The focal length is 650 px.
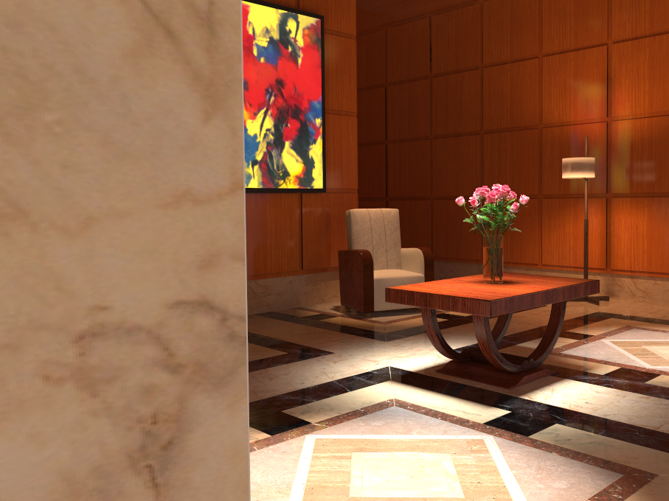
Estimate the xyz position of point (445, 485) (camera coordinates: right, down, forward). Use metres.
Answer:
(0.40, 0.85, 2.39)

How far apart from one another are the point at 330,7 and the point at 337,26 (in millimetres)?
197

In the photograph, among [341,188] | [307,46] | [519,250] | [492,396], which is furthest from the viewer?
[519,250]

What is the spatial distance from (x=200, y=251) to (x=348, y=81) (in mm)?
6675

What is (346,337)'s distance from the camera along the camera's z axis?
502cm

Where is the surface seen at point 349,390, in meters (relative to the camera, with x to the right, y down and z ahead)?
(0.09, 0.77, 3.62)

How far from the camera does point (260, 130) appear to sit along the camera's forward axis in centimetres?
592

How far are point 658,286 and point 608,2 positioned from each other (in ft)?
9.80

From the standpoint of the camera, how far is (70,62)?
0.23 m

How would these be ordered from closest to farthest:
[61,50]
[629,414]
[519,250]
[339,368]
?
[61,50]
[629,414]
[339,368]
[519,250]

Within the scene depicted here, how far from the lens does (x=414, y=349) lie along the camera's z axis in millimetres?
4571

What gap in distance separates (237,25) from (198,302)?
0.12 meters

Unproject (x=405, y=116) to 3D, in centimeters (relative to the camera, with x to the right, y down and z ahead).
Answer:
(97, -183, 888)

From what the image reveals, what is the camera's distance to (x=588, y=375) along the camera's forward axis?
3846 millimetres

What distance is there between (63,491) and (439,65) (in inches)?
340

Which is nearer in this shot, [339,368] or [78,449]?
[78,449]

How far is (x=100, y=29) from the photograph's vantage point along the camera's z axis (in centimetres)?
24

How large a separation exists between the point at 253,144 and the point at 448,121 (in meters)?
3.37

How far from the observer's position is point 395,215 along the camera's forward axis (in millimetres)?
6416

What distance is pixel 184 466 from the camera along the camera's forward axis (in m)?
0.27

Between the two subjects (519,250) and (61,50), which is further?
(519,250)

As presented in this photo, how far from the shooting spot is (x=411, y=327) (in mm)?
5371

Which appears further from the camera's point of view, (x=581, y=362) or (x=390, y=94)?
(x=390, y=94)
